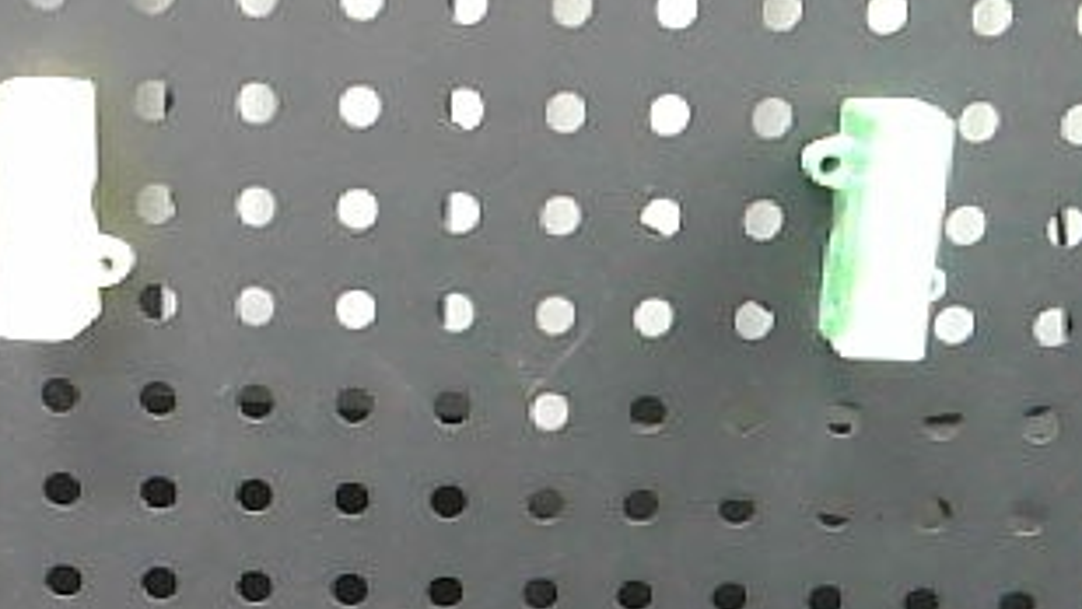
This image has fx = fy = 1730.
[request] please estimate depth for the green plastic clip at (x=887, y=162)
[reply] ~25.1 cm
